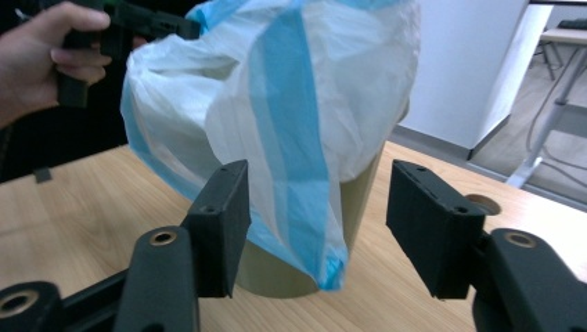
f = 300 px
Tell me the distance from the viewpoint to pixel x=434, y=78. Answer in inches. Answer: 67.0 in
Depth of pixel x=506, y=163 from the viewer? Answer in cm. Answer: 168.6 cm
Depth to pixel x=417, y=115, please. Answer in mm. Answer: 1854 mm
